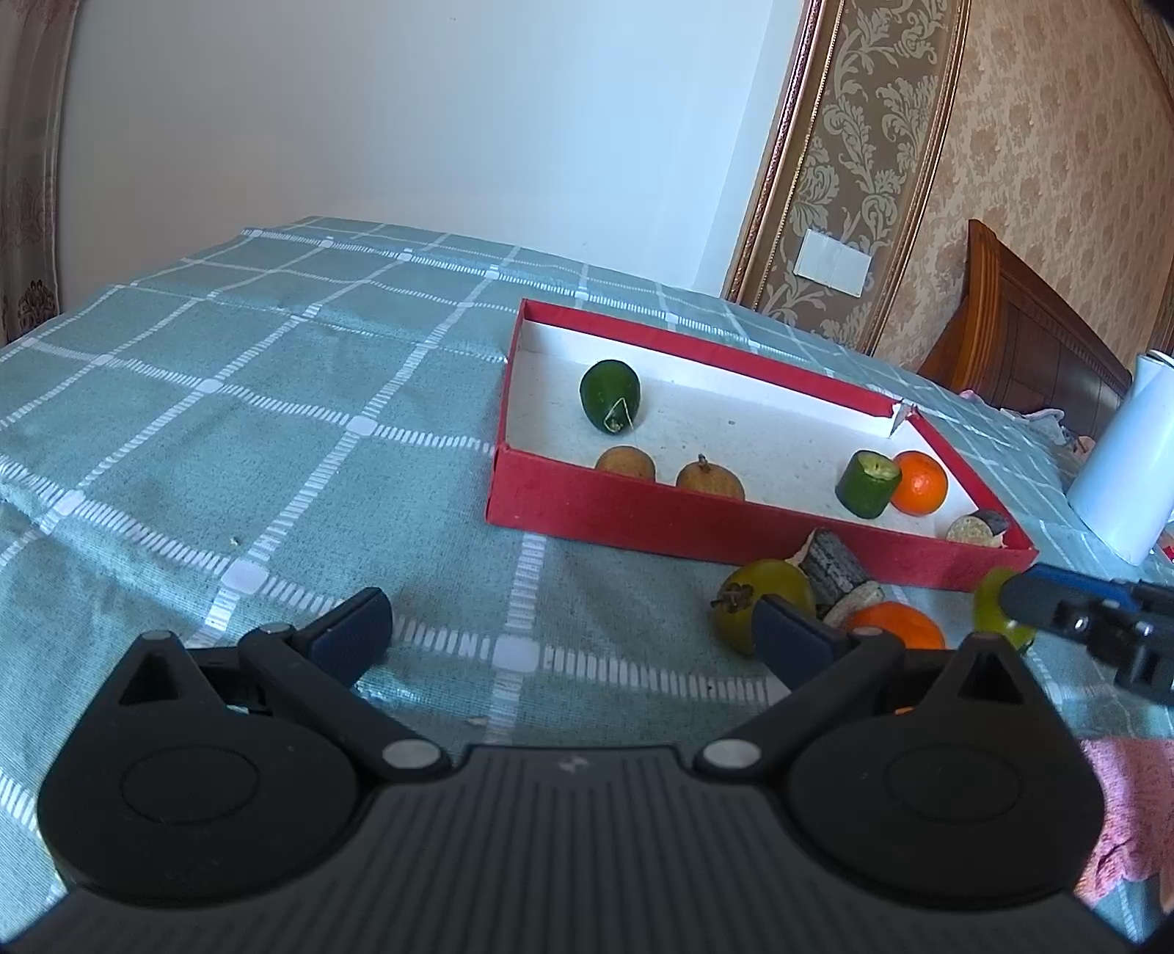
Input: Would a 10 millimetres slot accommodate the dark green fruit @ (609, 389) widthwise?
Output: No
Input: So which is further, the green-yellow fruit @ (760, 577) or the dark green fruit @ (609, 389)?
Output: The dark green fruit
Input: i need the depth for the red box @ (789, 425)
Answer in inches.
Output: 14 inches
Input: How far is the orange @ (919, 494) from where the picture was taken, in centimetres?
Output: 28 centimetres
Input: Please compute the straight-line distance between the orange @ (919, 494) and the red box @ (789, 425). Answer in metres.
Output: 0.10 metres
